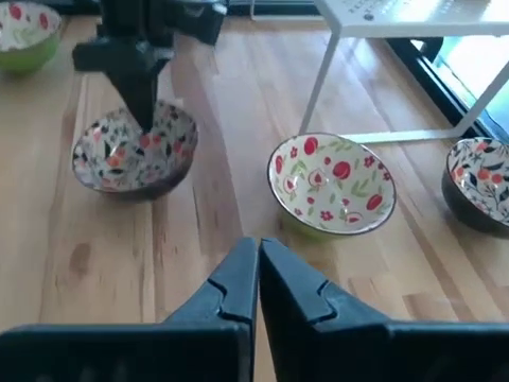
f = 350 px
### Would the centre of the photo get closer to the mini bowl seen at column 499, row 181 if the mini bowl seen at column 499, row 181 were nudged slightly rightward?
no

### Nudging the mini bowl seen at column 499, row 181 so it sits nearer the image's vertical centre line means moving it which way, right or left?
left

